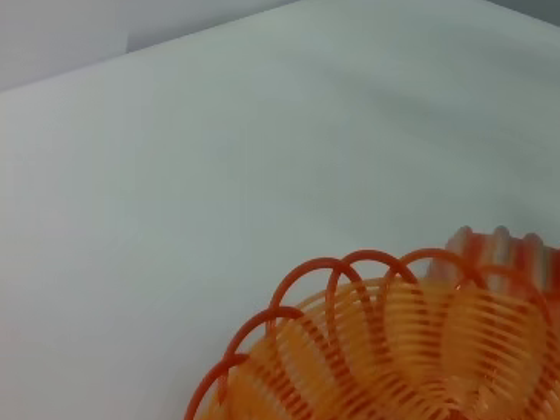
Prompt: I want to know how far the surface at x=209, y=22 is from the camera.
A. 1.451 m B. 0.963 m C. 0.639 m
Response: C

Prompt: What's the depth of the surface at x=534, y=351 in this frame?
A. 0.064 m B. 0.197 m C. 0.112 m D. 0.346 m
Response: D

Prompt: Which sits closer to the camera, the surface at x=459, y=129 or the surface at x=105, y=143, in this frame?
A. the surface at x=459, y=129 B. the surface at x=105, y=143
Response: B

